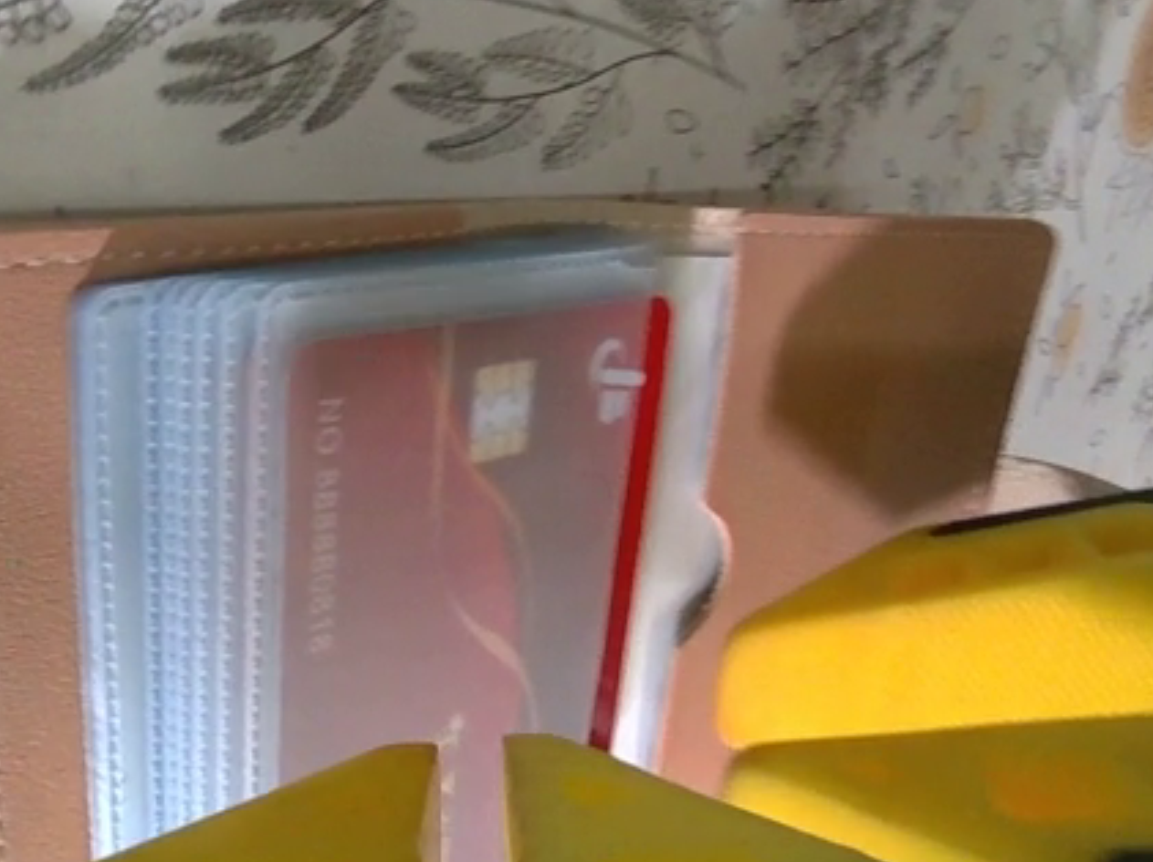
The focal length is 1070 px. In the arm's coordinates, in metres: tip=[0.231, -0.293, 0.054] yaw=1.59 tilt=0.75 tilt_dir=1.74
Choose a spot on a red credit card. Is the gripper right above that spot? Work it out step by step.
Red credit card: pixel (464, 461)
Going straight down, the gripper lands at: (320, 680)
Gap right in the image ≈ 0.020 m
Gap up in the image ≈ 0.019 m
Image right, in the arm's axes = (cos(yaw), sin(yaw)) = (cos(1.59), sin(1.59)) = (-0.019, 1.000)
Image up, in the arm's axes = (-sin(yaw), cos(yaw)) = (-1.000, -0.019)
Move = gap right × image right + gap up × image up = 0.020 × (-0.019, 1.000) + 0.019 × (-1.000, -0.019) = (-0.019, 0.020) m
Target = tip + move = (0.231, -0.293) + (-0.019, 0.020) = (0.212, -0.273) m
Length of the move = √((-0.019)² + 0.020²) = 0.028 m
Lined up (within 0.02 m)? 0.028 ≥ 0.02, so no
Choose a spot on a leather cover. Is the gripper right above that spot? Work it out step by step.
Leather cover: pixel (877, 329)
Going straight down, the gripper lands at: (320, 680)
Gap right in the image ≈ 0.103 m
Gap up in the image ≈ 0.017 m
Image right, in the arm's axes = (cos(yaw), sin(yaw)) = (cos(1.59), sin(1.59)) = (-0.019, 1.000)
Image up, in the arm's axes = (-sin(yaw), cos(yaw)) = (-1.000, -0.019)
Move = gap right × image right + gap up × image up = 0.103 × (-0.019, 1.000) + 0.017 × (-1.000, -0.019) = (-0.019, 0.103) m
Target = tip + move = (0.231, -0.293) + (-0.019, 0.103) = (0.212, -0.190) m
Length of the move = √((-0.019)² + 0.103²) = 0.105 m
Lined up (within 0.02 m)? 0.105 ≥ 0.02, so no
